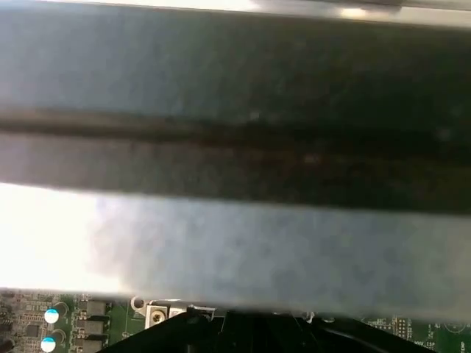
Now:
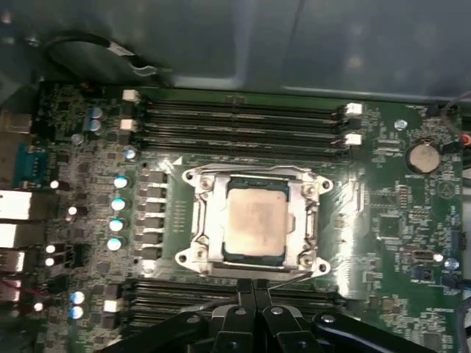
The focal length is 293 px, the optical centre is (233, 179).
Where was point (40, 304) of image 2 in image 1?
out of view
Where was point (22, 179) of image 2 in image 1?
out of view
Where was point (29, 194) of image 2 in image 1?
out of view
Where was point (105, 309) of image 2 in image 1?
out of view
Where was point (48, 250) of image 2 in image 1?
out of view
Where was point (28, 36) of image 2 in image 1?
out of view
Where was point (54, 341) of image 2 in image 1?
out of view
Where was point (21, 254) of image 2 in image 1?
out of view
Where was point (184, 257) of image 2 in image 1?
out of view
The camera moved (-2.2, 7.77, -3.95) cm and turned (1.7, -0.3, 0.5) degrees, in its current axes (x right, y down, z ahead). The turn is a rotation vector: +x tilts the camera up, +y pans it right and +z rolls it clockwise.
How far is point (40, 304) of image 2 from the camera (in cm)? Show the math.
Match in image 1: out of view, so can't triangulate
Depth by eye ≈ 18.3 cm
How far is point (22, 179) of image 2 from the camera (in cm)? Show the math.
Match in image 1: out of view, so can't triangulate
Depth by eye ≈ 19.3 cm
